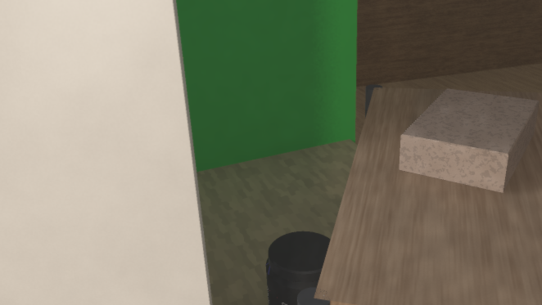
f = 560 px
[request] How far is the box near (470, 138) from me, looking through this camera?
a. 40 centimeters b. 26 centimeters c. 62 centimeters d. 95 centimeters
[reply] a.
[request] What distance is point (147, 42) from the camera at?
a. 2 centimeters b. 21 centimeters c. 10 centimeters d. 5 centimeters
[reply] b.
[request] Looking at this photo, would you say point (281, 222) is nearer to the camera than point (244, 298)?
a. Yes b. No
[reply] b.
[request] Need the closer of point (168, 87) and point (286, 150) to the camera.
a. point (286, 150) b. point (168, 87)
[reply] b.
